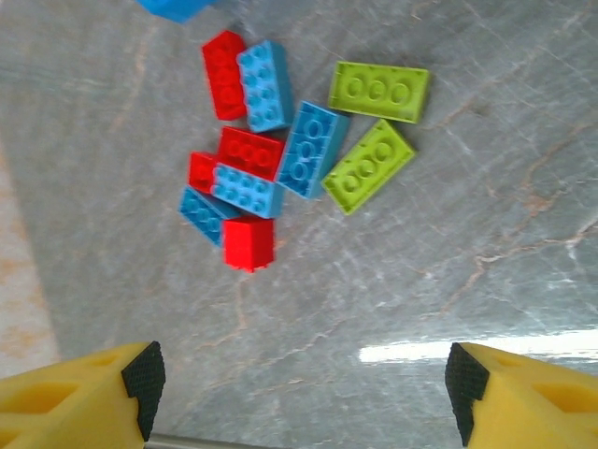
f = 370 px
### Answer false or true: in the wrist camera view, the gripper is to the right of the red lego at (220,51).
true

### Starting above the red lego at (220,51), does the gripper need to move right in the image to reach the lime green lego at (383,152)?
yes

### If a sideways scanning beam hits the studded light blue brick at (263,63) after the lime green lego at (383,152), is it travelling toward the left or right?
left

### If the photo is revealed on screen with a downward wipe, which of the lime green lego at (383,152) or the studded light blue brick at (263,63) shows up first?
the studded light blue brick

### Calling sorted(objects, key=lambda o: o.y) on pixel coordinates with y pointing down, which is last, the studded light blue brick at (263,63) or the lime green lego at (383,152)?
the lime green lego

